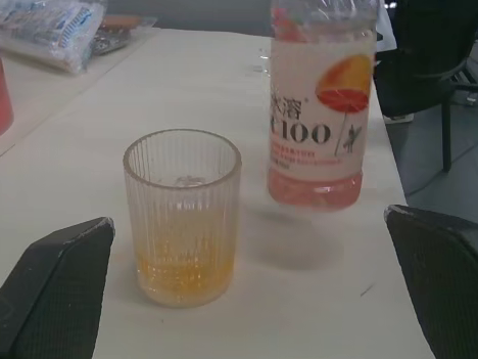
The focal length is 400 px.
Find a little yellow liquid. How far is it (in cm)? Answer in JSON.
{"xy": [182, 272], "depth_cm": 24.5}
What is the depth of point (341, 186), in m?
0.26
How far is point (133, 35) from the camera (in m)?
0.74
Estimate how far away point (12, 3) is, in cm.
63.4
